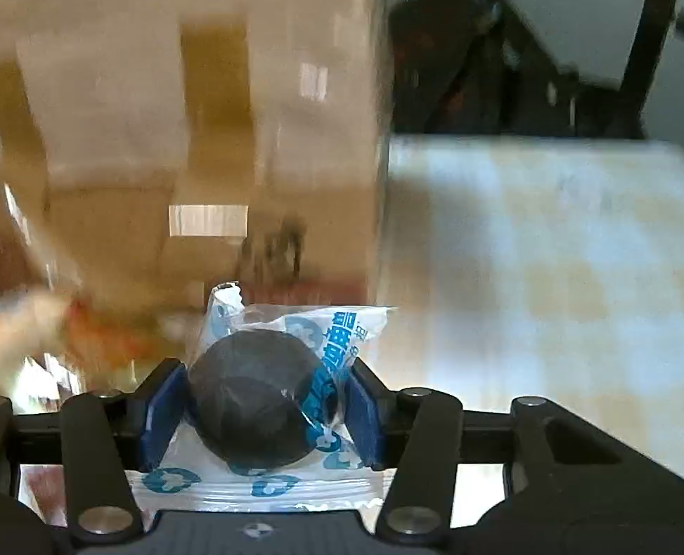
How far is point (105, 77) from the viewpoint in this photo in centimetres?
19.8

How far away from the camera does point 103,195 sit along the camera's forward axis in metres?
0.234

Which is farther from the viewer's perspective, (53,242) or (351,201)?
(53,242)

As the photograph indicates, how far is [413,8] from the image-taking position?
4.141ft

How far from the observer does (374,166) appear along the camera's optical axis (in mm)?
220

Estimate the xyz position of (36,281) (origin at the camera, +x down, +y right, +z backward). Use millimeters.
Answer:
(5, -183, -279)

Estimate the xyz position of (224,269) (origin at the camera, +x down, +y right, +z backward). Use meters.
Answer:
(-0.004, -0.057, -0.253)

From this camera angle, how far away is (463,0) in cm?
112.1

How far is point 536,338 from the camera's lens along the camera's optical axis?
257mm

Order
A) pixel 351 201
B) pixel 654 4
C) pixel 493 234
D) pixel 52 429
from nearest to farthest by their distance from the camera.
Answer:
1. pixel 52 429
2. pixel 351 201
3. pixel 493 234
4. pixel 654 4

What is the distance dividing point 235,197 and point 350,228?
0.053m

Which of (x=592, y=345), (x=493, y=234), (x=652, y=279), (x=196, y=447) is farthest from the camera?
(x=493, y=234)

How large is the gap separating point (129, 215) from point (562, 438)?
8.64 inches

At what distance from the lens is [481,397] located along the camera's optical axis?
0.229m

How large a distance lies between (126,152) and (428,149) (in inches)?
12.08

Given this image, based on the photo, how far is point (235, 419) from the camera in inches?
4.64

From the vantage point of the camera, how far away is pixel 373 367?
9.81 inches

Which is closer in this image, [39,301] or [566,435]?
[566,435]

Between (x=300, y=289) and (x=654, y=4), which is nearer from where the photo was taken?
(x=300, y=289)

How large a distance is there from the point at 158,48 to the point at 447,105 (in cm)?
125.6

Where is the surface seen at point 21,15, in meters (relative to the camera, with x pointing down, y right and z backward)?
(-0.117, -0.139, -0.180)

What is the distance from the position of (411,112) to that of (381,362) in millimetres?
1305

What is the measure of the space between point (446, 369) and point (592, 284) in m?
0.117
